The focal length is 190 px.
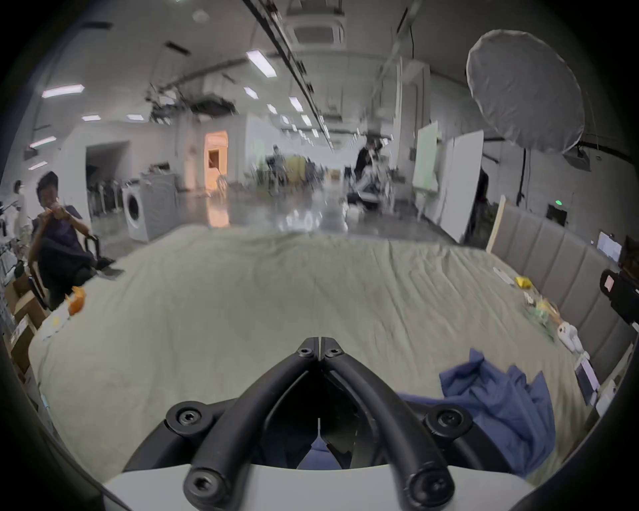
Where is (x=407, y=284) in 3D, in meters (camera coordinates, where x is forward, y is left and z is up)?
(0.556, -0.277, -0.092)

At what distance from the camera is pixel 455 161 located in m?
2.469

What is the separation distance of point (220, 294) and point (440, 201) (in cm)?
392.0

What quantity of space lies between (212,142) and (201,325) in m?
7.814

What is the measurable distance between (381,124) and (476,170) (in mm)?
5530

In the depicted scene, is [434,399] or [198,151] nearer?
[434,399]

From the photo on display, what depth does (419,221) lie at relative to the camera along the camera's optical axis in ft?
11.717

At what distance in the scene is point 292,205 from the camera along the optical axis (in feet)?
13.374

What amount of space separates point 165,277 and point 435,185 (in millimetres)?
4064

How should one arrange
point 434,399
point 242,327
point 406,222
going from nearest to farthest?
1. point 434,399
2. point 242,327
3. point 406,222

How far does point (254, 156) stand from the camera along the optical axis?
245.48 inches

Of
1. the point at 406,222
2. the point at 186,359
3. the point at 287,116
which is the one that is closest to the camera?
the point at 186,359

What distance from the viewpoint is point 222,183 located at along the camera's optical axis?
5.507 metres

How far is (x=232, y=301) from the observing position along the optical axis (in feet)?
1.418

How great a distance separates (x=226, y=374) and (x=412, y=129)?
6.599m

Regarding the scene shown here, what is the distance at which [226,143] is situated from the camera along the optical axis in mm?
5701

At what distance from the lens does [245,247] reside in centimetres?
72.9

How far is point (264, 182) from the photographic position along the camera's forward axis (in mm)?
6154

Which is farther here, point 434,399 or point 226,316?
point 226,316

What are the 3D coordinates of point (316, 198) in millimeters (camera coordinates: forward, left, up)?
(4914, 101, 1531)

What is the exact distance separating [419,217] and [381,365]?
151.83 inches

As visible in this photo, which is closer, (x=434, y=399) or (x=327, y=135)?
(x=434, y=399)

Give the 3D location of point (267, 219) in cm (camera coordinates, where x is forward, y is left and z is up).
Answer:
(301.7, 86.4, 60.6)
